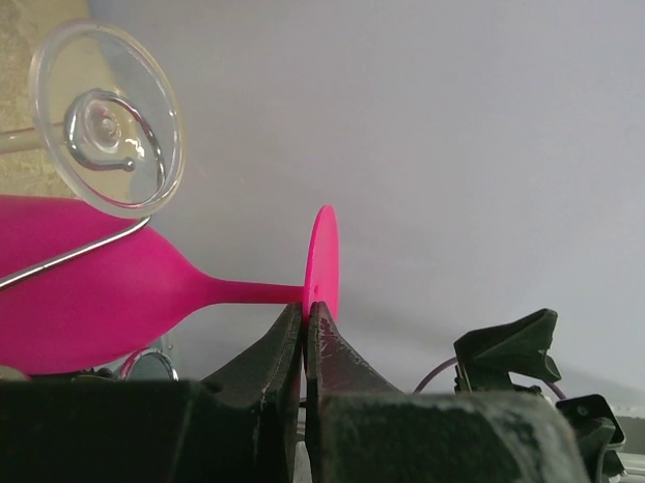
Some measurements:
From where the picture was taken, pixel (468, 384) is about 0.298 m away.
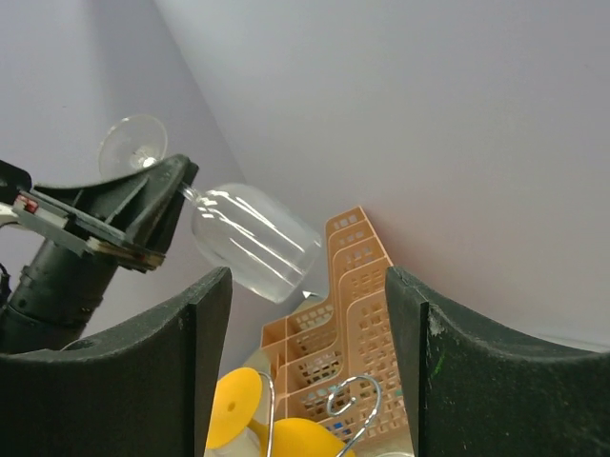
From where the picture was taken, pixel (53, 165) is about 0.716 m away.
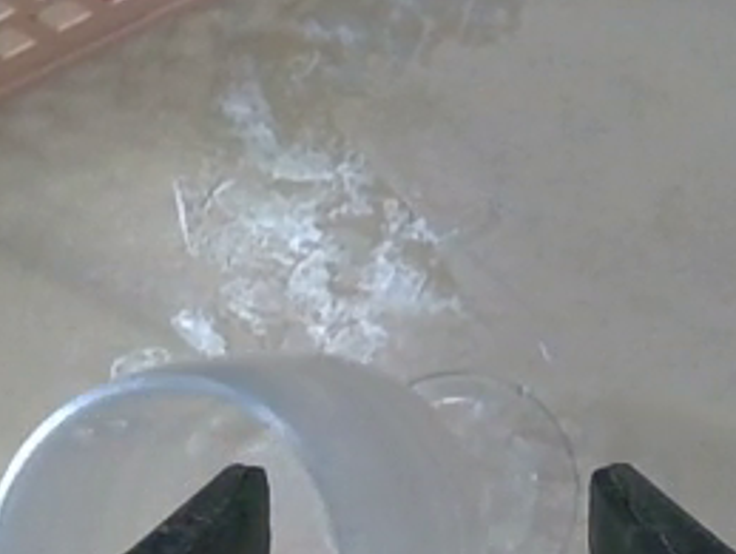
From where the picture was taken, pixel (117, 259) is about 0.364 m away.
